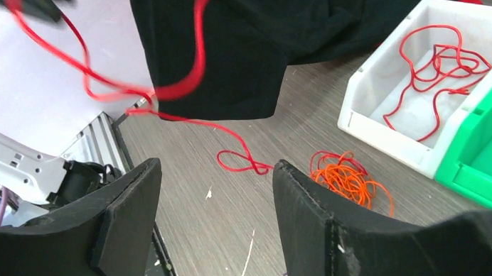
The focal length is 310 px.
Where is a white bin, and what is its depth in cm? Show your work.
Pixel: (491, 26)
Opposite edges: (376, 148), (480, 6)
Apparent size = √((480 - 376)² + (148 - 6)²) = 176 px
True size ≈ 18.6 cm
Distance = focal length · true size / apparent size = 310 · 18.6 / 176 = 32.8 cm
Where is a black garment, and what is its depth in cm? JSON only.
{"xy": [290, 14], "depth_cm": 42.8}
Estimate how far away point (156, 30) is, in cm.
30.5
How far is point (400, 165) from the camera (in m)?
0.356
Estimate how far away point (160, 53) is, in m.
0.322
